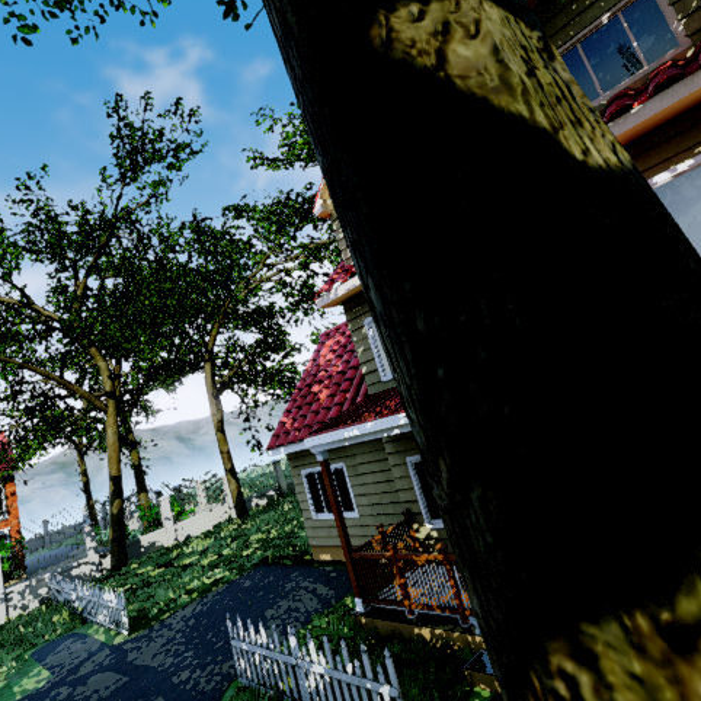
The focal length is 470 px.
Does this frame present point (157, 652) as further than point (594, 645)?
Yes

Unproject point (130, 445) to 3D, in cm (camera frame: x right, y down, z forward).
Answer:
(-1362, 571, 2909)

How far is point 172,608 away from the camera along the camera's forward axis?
532 inches

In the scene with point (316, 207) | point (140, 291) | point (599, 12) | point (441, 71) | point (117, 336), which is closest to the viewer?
point (441, 71)

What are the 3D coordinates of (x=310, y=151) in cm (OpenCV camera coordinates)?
(-292, -1428, 3195)

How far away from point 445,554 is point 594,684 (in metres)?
7.08

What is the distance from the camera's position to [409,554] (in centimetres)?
771

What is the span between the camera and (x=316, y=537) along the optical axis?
1391 centimetres

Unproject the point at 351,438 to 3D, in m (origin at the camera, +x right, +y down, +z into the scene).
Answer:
(-0.01, 1.45, 8.10)

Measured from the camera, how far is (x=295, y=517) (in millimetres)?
20351

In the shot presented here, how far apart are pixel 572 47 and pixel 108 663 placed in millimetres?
15149

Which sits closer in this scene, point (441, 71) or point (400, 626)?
point (441, 71)

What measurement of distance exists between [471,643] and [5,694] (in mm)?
11165

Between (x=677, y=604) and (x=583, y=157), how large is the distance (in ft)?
2.24

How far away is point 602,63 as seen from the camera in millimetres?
6348

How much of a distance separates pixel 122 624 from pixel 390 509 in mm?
7753

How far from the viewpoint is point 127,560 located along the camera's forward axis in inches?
801

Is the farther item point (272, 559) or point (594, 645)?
point (272, 559)

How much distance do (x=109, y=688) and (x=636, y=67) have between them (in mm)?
14108

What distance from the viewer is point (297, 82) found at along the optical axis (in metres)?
1.14

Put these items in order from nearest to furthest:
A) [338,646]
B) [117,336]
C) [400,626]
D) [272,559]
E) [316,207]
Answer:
[400,626] < [338,646] < [316,207] < [272,559] < [117,336]

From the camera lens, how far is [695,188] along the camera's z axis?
5883 mm

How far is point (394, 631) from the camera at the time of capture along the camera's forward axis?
7902 millimetres
